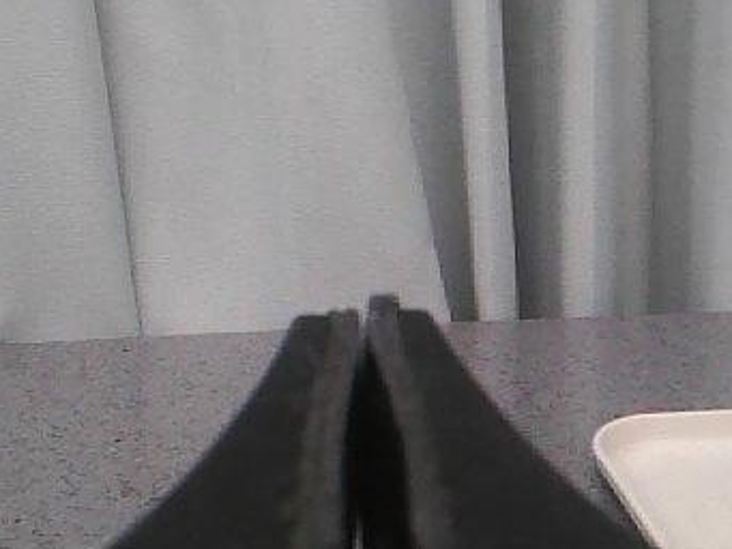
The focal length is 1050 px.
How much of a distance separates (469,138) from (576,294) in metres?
0.126

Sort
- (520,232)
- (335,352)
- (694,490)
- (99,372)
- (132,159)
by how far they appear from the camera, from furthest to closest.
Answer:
(520,232)
(132,159)
(99,372)
(694,490)
(335,352)

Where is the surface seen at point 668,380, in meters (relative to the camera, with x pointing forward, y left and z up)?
(0.556, -0.155, -0.054)

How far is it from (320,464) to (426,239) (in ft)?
1.883

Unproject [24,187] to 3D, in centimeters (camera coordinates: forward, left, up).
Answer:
(61.3, 19.9, 5.1)

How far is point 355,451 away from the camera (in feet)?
0.348

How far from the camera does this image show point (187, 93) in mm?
631

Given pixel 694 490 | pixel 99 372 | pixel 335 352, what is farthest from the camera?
pixel 99 372

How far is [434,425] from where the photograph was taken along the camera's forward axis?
9.4cm

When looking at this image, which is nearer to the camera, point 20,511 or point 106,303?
point 20,511

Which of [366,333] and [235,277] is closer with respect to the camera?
[366,333]

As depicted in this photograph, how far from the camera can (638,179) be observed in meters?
0.686

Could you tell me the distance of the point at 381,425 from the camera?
107mm

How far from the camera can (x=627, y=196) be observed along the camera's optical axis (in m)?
0.682

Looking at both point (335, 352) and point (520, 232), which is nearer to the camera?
point (335, 352)

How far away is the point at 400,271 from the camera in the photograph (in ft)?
2.150

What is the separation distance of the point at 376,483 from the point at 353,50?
525 millimetres

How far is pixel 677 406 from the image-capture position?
20.48 inches

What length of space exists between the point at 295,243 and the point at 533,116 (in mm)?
174

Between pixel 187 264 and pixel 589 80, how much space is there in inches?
10.74

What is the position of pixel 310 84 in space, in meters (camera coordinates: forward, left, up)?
(0.613, 0.033, 0.112)

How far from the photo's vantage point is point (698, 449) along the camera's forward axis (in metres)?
0.464

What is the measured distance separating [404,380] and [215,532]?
32 millimetres
